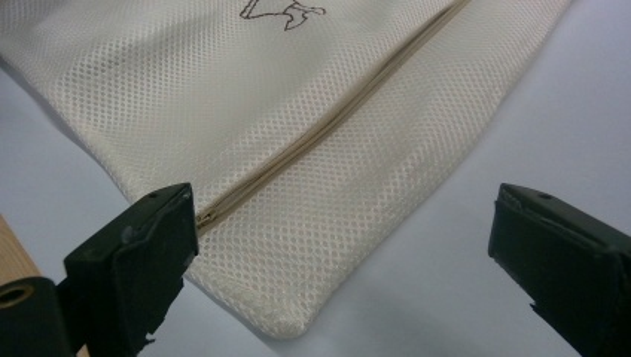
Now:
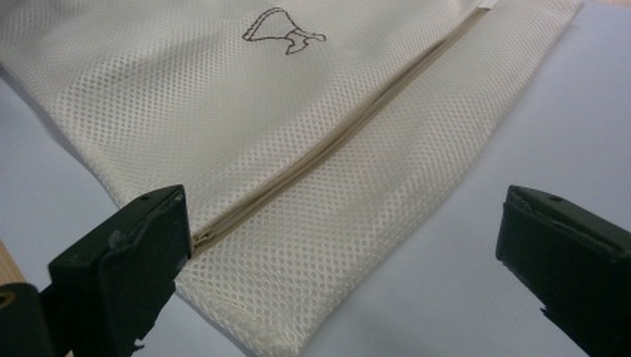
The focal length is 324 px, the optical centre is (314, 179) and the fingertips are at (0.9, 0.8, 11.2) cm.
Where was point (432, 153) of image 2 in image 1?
[438, 124]
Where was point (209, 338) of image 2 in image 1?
[215, 316]
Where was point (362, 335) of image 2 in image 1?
[368, 310]
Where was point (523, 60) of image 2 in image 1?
[534, 23]
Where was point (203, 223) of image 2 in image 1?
[205, 204]
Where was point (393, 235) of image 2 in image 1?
[399, 209]
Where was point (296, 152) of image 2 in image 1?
[298, 129]
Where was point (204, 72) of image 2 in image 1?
[202, 52]
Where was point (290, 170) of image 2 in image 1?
[292, 147]
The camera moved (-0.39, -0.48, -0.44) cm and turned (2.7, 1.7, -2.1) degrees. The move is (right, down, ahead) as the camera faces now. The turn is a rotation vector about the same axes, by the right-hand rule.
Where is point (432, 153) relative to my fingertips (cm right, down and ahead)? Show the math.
Match in image 1: (438, 124)
Lens distortion: small
With the camera's turn undone = (438, 124) rotated by (-2.7, -1.7, 2.1) degrees = (428, 144)
Parallax in y = 144 - 153 = -9 px, too small to triangulate
Depth by eye ≈ 19.5 cm
Right of the camera = (x - centre x) * depth / focal length = (432 - 314) * 19.5 / 324 = 7.1 cm
Down from the camera = (y - centre y) * depth / focal length = (153 - 179) * 19.5 / 324 = -1.6 cm
Offset = (right, down, depth) - fingertips = (7.1, -1.6, 19.5) - (0.9, 0.8, 11.2) = (6.2, -2.4, 8.3) cm
Is that point where the fingertips would close? no
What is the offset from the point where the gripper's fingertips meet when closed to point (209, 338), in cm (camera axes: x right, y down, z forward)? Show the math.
Match in image 1: (215, 316)
Lens distortion: small
With the camera's turn undone = (215, 316) rotated by (-2.7, -1.7, 2.1) degrees = (197, 332)
Parallax in x = 197 - 209 = -12 px
Pixels from centre = 197 - 314 = -117 px
Depth = (focal length * move right - pixels from centre * move ahead) / parallax = (324 * (-0.39) - (-117) * (-0.44)) / (-12) = (-126.36 - 51.48) / (-12) = -177.84 / (-12) = 14.8 cm
Right of the camera = (x - centre x) * depth / focal length = (209 - 314) * 14.8 / 324 = -4.8 cm
Down from the camera = (y - centre y) * depth / focal length = (338 - 179) * 14.8 / 324 = 7.3 cm
Offset = (right, down, depth) - fingertips = (-4.8, 7.3, 14.8) - (0.9, 0.8, 11.2) = (-5.7, 6.5, 3.6) cm
Is that point where the fingertips would close? no
